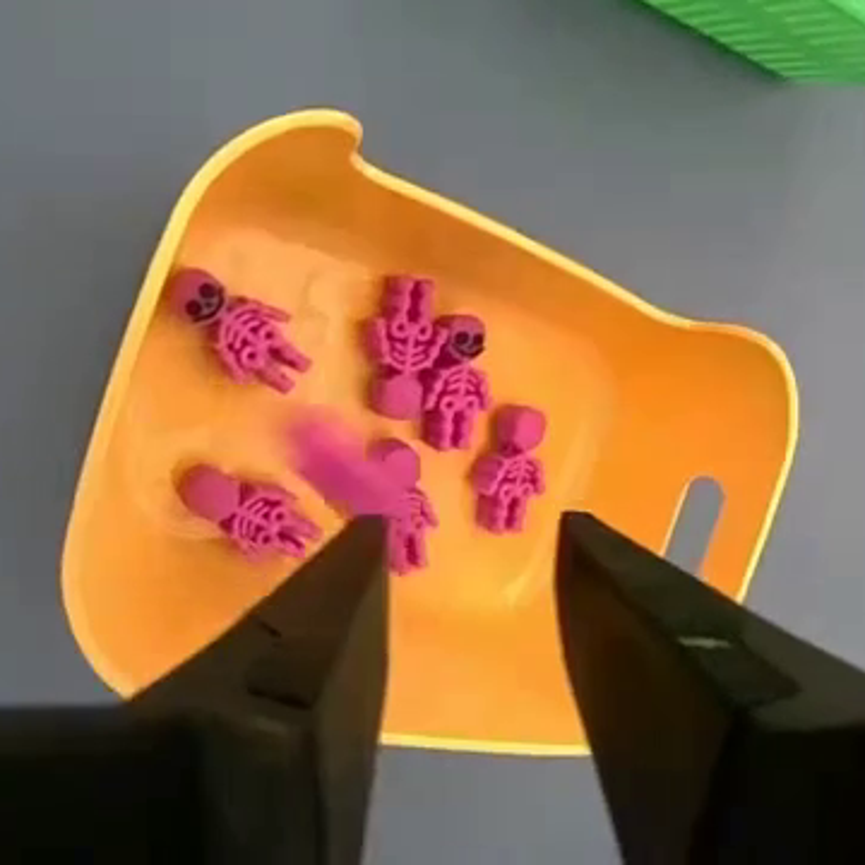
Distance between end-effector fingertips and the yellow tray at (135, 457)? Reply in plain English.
Close to 9.2 cm.
